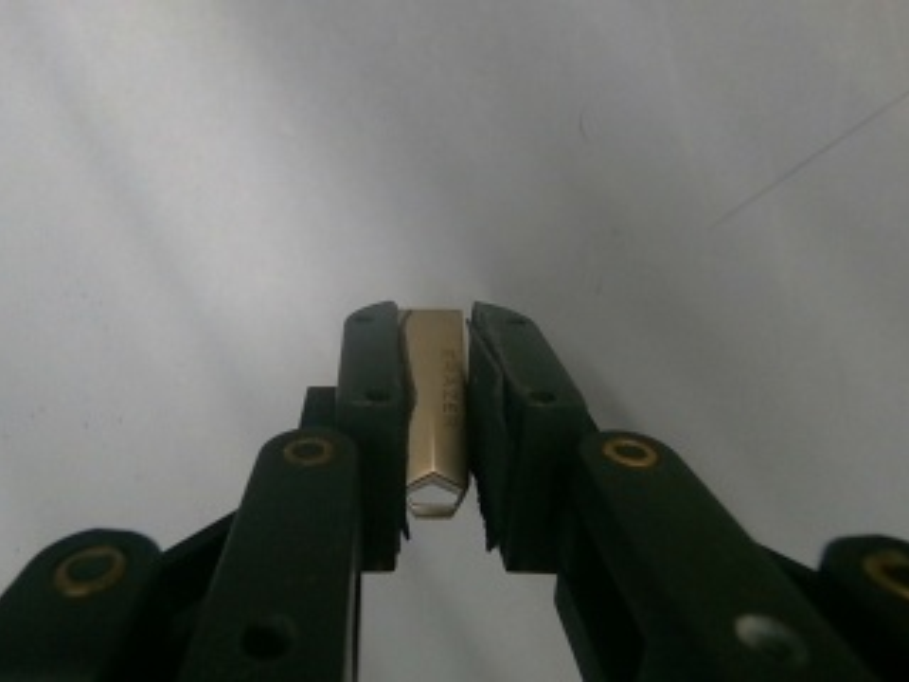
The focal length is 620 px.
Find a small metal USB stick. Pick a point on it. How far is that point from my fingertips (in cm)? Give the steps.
Where the fingertips would meet: at (434, 376), depth ~ 11.2 cm
Small metal USB stick: at (436, 413), depth ~ 9.2 cm
Ahead = object depth - fingertip depth = 9.2 - 11.2 = -2.0 cm
Right of the fingertips ~ -0.1 cm
Down from the fingertips ~ 0.4 cm
Distance = sqrt(ahead**2 + right**2 + down**2) = sqrt((-2.0)**2 + (-0.1)**2 + 0.4**2) = 2.0 cm
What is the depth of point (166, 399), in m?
0.14
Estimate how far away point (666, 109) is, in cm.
14.0
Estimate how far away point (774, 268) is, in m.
0.13
